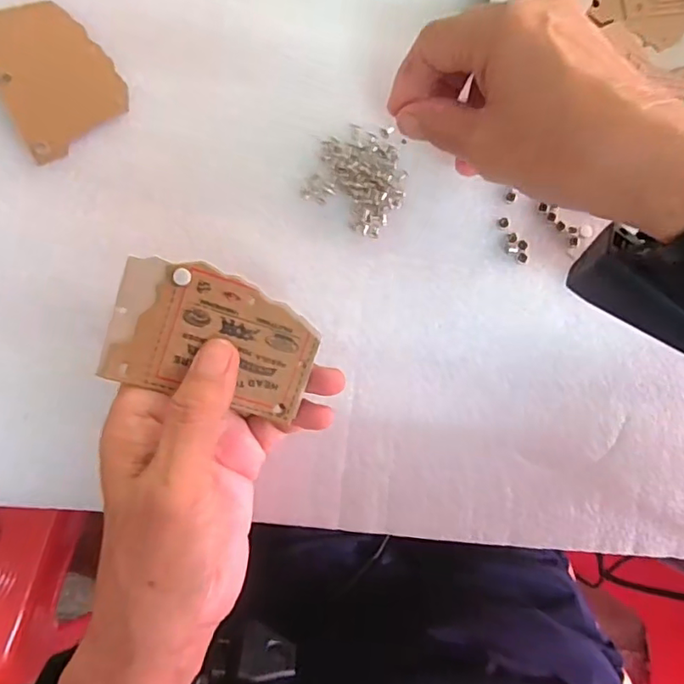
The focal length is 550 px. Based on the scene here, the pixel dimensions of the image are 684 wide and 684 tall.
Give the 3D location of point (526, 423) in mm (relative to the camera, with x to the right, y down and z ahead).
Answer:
(97, 43, 287)

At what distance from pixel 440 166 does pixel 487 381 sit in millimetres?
118

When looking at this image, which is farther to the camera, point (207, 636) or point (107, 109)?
point (107, 109)

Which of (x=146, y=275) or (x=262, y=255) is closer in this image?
(x=146, y=275)

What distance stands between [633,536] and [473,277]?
161 mm

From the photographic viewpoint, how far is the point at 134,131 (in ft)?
0.944

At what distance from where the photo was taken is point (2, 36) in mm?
277

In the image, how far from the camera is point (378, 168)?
0.293 m

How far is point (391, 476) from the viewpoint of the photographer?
0.282 m

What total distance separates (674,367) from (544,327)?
0.247 feet

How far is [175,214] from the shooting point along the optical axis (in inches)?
11.31

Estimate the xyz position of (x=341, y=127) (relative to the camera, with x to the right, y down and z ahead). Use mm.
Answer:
(0, -115, 297)

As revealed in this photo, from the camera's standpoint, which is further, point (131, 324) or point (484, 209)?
point (484, 209)

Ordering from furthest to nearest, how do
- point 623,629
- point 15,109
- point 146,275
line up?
point 623,629 > point 15,109 > point 146,275

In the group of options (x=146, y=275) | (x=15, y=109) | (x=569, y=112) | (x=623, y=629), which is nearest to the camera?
(x=569, y=112)

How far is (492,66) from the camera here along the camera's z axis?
212mm

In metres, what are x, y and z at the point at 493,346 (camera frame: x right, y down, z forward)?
(0.080, 0.003, 0.290)

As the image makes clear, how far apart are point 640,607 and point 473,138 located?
2.095 ft

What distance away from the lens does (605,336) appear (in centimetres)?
29.5

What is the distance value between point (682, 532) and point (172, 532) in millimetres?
262

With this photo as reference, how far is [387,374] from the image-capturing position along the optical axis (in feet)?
0.931

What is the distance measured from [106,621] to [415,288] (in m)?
0.201

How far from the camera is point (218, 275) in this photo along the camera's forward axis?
228mm
